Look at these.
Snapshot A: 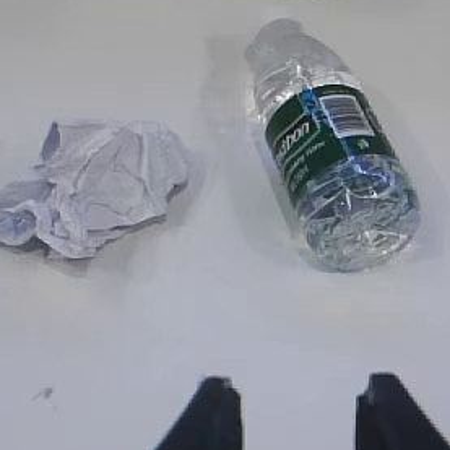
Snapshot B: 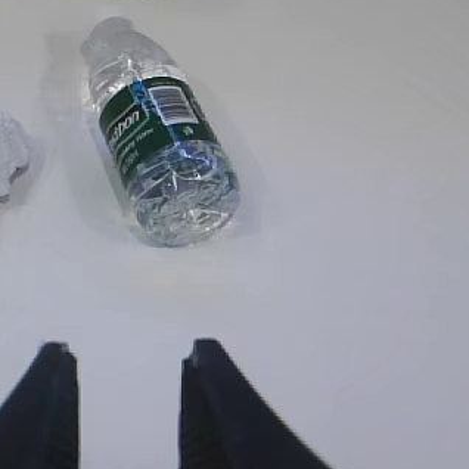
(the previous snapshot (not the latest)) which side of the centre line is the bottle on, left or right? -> Right
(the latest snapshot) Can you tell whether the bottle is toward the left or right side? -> Left
